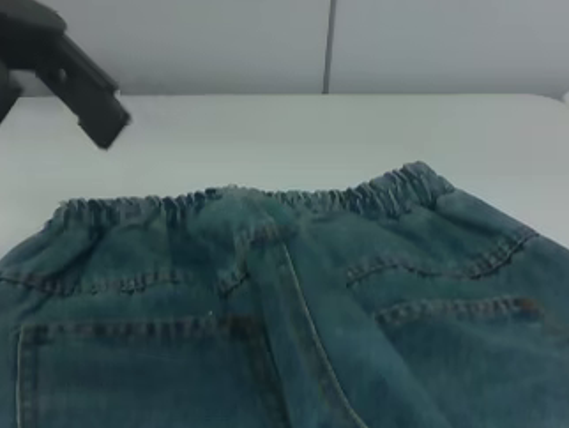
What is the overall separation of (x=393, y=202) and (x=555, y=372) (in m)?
0.170

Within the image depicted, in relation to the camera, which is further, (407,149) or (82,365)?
(407,149)

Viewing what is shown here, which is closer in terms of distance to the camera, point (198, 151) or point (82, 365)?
point (82, 365)

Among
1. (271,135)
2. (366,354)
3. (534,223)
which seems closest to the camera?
(366,354)

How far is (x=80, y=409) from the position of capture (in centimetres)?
43.9

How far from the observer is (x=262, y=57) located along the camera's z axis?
828mm

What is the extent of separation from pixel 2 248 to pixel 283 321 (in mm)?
180

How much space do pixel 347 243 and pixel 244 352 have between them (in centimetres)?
11.5

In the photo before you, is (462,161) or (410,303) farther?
(462,161)

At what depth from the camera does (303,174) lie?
69.7 centimetres

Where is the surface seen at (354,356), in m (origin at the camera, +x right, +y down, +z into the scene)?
(0.029, 0.060, 0.453)

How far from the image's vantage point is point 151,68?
32.25 inches

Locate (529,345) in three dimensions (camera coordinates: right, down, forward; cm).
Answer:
(11.4, 6.2, 50.7)

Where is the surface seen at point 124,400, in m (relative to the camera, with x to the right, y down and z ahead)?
(-0.067, 0.078, 0.447)

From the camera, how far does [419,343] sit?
50.1 cm

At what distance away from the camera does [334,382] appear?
0.436 meters

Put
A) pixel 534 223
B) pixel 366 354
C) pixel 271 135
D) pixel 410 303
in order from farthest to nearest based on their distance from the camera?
pixel 271 135, pixel 534 223, pixel 410 303, pixel 366 354

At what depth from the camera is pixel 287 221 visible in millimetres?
563

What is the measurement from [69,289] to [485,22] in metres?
0.448

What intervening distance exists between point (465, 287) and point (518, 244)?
5.5cm

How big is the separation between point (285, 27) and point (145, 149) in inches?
6.67

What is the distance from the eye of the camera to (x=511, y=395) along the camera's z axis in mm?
471

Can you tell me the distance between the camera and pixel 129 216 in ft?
1.933
